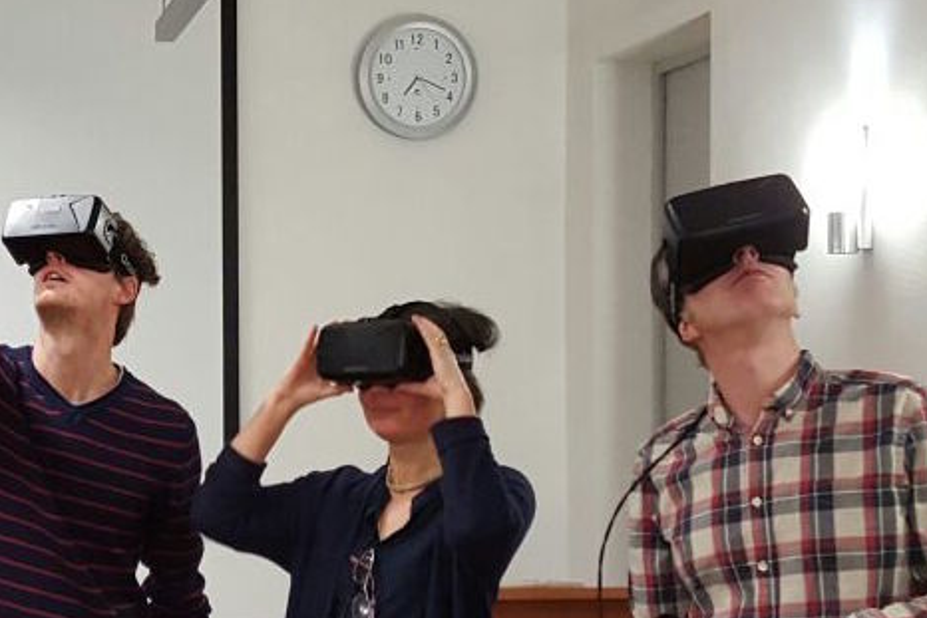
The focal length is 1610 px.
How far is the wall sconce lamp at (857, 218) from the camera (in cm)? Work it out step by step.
Edges: (858, 124), (858, 254)
Physical size ≈ 27.1 cm
Size in pixels = 254 − 124 = 130 px
Distance from the camera = focal length × physical size / size in pixels = 1610 × 27.1 / 130 = 335.6 cm
